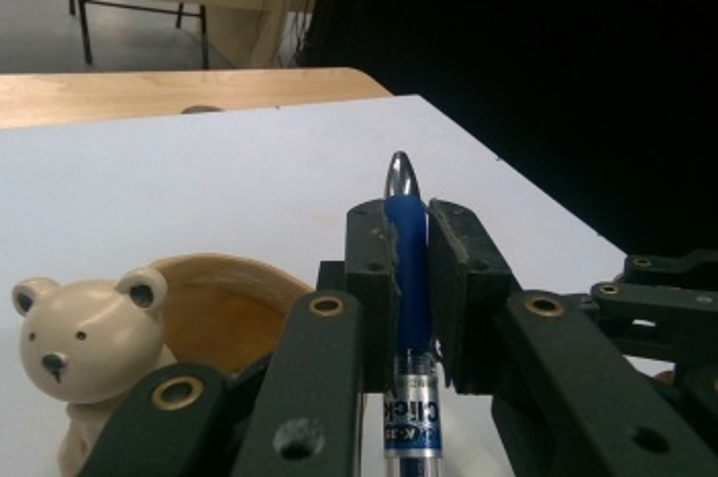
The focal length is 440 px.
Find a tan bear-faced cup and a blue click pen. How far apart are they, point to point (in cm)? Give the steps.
Tan bear-faced cup: pixel (194, 308), depth ≈ 15.1 cm
Blue click pen: pixel (413, 431), depth ≈ 7.6 cm
Difference across the image ≈ 6.6 cm
Depth difference = 15.1 − 7.6 = 7.5 cm
Straight-line distance = √(difference across the image² + depth difference²) = √(6.6² + 7.5²) = 10.0 cm
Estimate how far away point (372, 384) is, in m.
0.077
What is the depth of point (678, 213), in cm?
89.9
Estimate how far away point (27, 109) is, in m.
0.311
